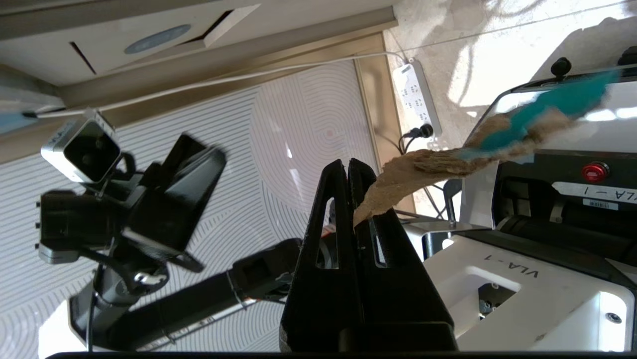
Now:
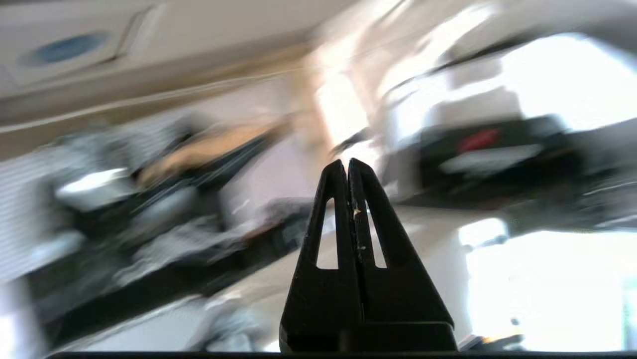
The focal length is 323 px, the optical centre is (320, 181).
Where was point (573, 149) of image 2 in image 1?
out of view
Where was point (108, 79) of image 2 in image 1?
[184, 60]
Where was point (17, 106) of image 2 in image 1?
[101, 87]
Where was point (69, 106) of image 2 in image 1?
[147, 87]
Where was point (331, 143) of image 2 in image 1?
[396, 131]
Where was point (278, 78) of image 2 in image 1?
[349, 57]
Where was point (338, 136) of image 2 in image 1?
[405, 125]
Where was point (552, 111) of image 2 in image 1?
out of view
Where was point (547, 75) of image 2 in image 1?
out of view
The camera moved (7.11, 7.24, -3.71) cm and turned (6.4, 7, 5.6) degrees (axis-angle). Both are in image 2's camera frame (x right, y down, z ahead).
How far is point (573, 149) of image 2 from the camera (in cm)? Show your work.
In image 1: out of view, so can't triangulate
Depth ≈ 41.7 cm
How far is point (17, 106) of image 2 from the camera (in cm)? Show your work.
In image 1: (101, 87)
Lens distortion: small
With the camera's turn undone = (101, 87) rotated by (-6.4, -7, -5.6) degrees = (37, 143)
Parallax in y = 143 - 106 = 37 px
Pixels from centre = 143 - 181 = -38 px
Depth = (focal length × move down - pixels from centre × move ahead) / parallax = (323 × 7.24 - (-38) × (-3.71)) / 37 = (2338.52 - 140.98) / 37 = 2197.54 / 37 = 59.4 cm
